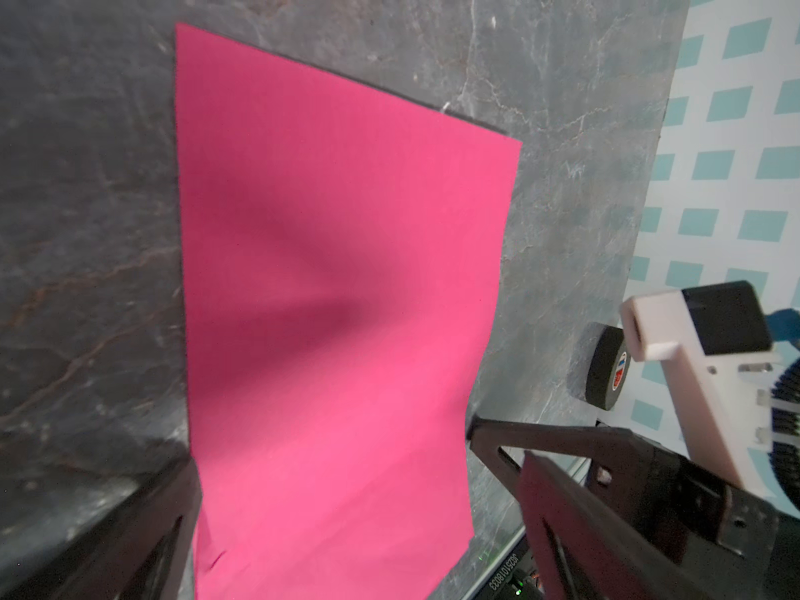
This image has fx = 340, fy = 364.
(1) Please say distance from gripper finger tip until the black tape roll seen at [604, 363]. Give it in centimetres. Tell me briefly.
Solution: I'd put it at 37.2 cm.
